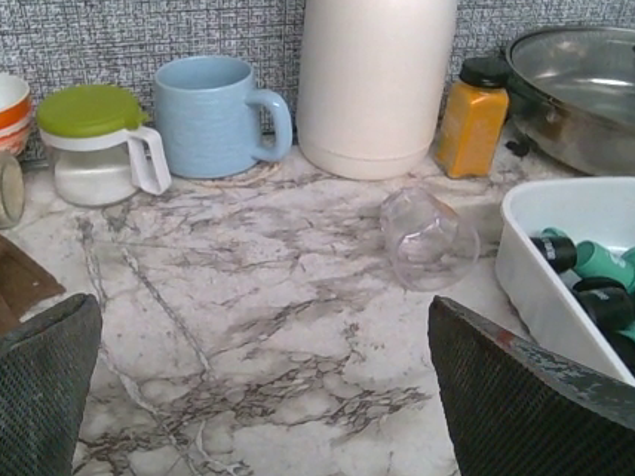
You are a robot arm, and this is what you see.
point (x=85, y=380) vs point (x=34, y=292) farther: point (x=34, y=292)
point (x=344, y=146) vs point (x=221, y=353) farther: point (x=344, y=146)
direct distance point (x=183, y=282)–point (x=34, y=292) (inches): 4
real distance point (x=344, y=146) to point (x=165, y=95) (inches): 7
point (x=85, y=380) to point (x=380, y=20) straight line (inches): 16
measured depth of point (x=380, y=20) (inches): 18
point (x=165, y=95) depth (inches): 19
